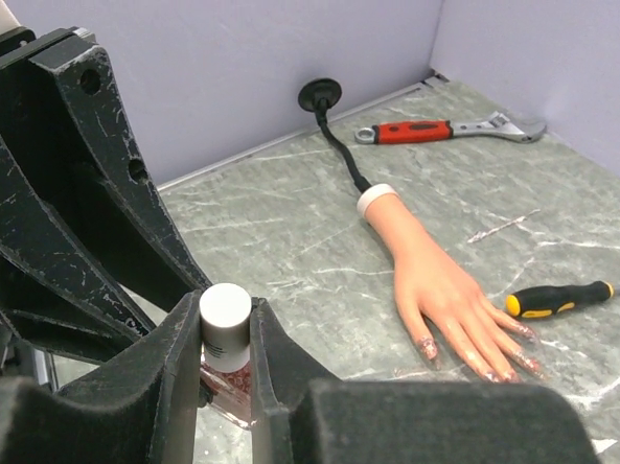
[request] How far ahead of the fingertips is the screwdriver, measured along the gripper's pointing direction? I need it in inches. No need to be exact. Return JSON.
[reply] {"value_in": 6}
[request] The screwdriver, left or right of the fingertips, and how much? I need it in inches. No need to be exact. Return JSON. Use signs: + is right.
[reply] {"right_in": 11}
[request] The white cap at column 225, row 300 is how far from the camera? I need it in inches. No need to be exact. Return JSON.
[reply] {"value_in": 5}
